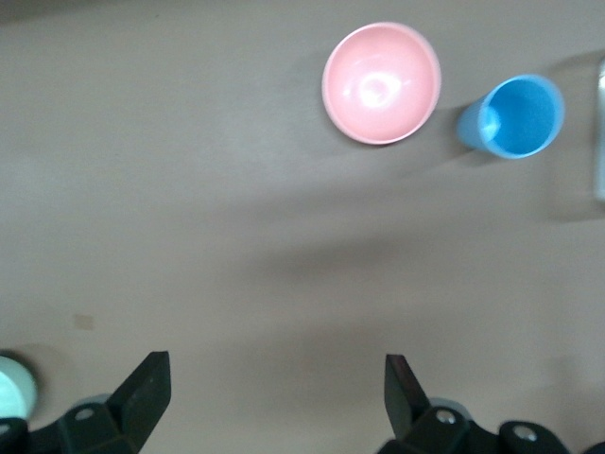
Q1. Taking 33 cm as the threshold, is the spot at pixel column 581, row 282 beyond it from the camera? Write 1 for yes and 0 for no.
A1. 1

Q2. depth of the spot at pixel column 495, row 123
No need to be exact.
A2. 48 cm

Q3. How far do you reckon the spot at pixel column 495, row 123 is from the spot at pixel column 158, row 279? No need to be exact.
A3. 52 cm

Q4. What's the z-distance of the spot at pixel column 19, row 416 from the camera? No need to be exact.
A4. 53 cm

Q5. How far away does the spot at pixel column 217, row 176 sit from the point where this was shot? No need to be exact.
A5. 51 cm

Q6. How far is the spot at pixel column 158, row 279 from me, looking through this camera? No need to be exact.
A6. 54 cm

